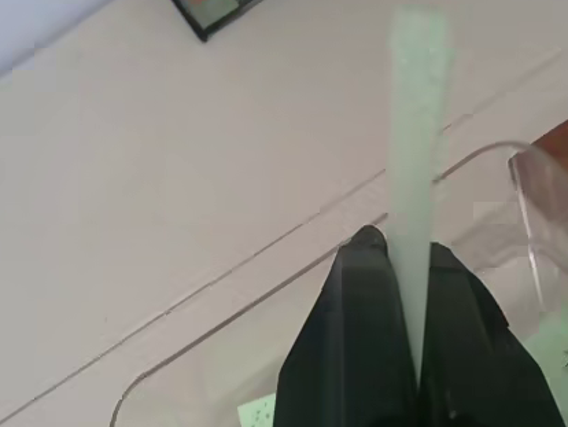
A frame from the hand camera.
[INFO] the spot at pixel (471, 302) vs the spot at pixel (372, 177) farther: spot at pixel (372, 177)
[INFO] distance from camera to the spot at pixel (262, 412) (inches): 7.9
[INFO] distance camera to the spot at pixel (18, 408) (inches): 10.8
